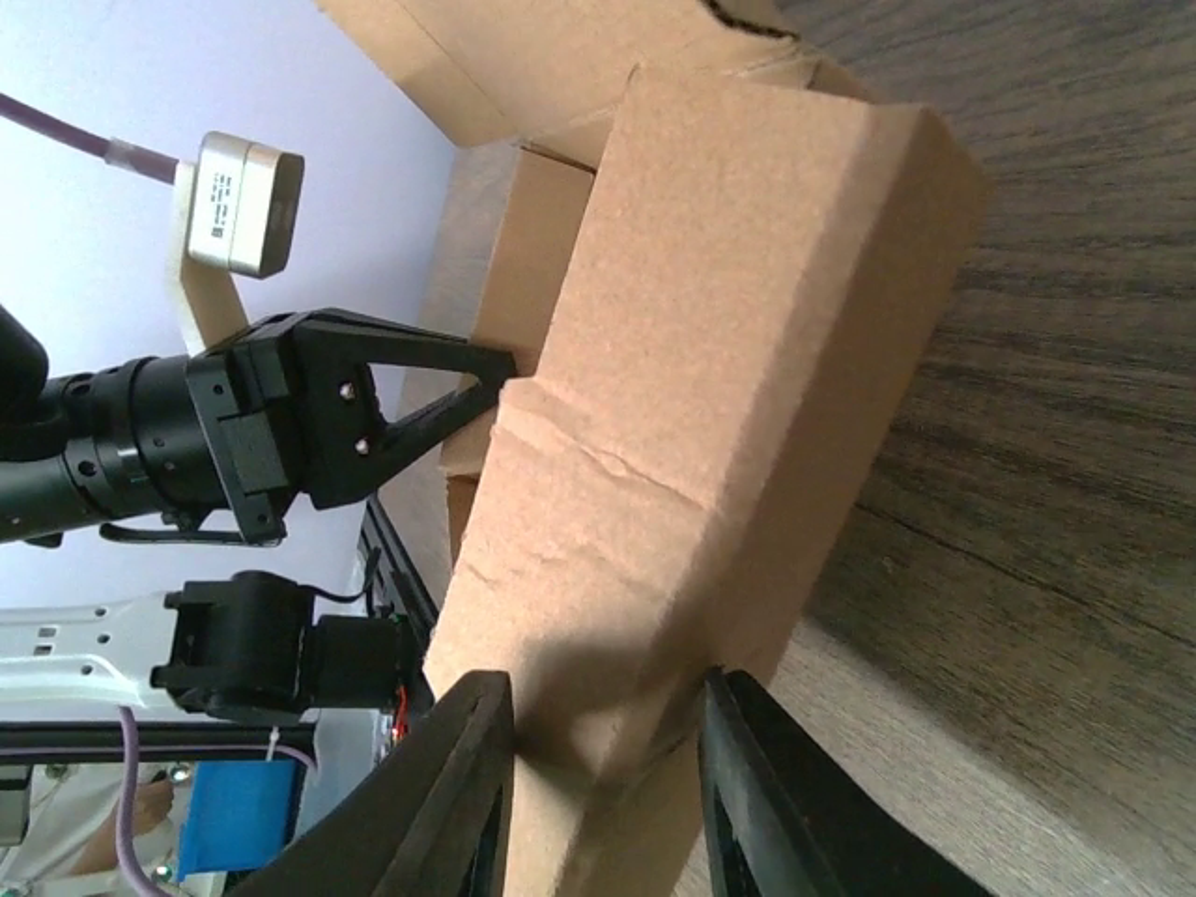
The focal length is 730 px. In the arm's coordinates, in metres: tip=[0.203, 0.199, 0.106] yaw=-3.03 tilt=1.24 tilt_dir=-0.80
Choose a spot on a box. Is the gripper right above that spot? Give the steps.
Box: at (754, 279)
Spot straight below the gripper: (606, 711)
Offset right in the image ≈ 0.036 m
Offset up in the image ≈ 0.044 m
Image right, in the arm's axes = (cos(yaw), sin(yaw)) = (cos(-3.03), sin(-3.03)) = (-0.994, -0.111)
Image up, in the arm's axes = (-sin(yaw), cos(yaw)) = (0.111, -0.994)
Move = offset right × image right + offset up × image up = 0.036 × (-0.994, -0.111) + 0.044 × (0.111, -0.994) = (-0.031, -0.048) m
New position = tip + move = (0.203, 0.199) + (-0.031, -0.048) = (0.172, 0.151) m
Distance to move = √((-0.031)² + (-0.048)²) = 0.057 m
Lined up (within 0.02 m)? 0.057 ≥ 0.02, so no
